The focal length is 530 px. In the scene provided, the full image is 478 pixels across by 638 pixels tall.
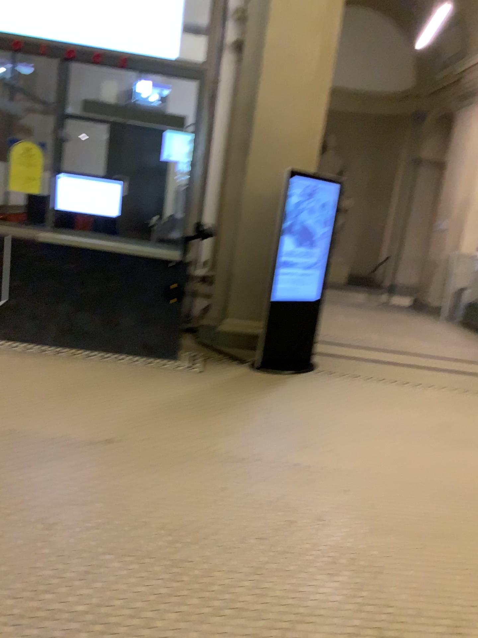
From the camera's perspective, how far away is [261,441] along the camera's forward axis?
3268mm

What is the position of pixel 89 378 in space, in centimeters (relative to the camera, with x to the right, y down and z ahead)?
(-110, 49, 389)

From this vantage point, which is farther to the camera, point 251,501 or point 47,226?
point 47,226

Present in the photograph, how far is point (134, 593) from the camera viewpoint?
1874 millimetres

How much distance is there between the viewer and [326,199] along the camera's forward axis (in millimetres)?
4770

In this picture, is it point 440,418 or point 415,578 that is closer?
point 415,578

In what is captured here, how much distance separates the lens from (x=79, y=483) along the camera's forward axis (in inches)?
99.1

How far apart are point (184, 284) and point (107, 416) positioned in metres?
1.65

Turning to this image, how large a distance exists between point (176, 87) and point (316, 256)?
1.94 metres

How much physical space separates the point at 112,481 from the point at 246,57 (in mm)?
3624

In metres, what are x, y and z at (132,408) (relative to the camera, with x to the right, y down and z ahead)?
(-0.70, 0.64, 3.48)

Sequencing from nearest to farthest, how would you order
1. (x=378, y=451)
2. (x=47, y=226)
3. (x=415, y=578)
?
(x=415, y=578), (x=378, y=451), (x=47, y=226)

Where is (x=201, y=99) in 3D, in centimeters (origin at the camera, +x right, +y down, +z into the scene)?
(-30, -177, 441)

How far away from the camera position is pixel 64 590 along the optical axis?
6.04 feet

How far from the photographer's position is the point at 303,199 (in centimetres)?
464

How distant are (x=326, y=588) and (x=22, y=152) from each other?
3.98 meters

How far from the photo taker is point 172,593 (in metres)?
1.90

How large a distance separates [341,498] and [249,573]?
814 mm

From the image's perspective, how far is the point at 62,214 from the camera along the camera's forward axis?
4645mm

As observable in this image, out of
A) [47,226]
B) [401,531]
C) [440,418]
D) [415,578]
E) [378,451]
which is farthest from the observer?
[47,226]

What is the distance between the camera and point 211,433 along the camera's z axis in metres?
3.28

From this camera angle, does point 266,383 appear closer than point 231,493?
No

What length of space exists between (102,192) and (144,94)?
0.93 metres
